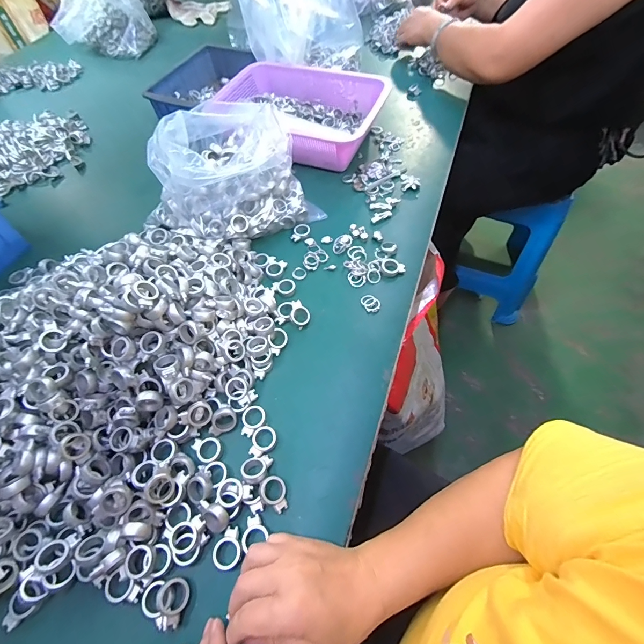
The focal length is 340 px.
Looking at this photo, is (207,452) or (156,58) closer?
(207,452)

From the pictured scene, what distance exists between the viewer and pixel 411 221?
1.772 feet

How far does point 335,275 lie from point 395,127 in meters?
0.395

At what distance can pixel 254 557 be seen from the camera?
288mm

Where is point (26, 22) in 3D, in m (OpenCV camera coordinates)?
(-1.486, -1.508, 1.707)

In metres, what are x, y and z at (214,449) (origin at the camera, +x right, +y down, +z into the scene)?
(-0.119, 0.142, 0.375)

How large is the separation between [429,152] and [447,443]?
2.653 feet

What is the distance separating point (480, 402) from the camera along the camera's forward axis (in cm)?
109.1

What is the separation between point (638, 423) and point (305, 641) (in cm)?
123.1

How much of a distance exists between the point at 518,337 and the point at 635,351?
36.8 cm

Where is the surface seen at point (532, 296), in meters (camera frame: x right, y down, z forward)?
(0.780, -0.095, 1.260)

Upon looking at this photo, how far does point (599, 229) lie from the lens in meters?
1.381

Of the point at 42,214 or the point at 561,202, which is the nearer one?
the point at 42,214

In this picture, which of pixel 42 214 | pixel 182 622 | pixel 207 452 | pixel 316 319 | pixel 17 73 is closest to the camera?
pixel 182 622

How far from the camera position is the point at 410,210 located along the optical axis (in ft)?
1.818

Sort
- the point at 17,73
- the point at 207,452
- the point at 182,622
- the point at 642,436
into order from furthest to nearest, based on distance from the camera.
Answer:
the point at 642,436 > the point at 17,73 > the point at 207,452 > the point at 182,622

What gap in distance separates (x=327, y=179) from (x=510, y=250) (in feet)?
3.614

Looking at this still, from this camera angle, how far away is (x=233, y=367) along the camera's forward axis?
40.4 cm

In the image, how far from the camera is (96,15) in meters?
0.843

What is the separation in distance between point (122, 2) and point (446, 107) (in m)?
0.850

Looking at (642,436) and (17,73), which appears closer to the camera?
(17,73)

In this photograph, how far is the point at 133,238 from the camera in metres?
0.447

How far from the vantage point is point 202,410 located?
0.376 metres
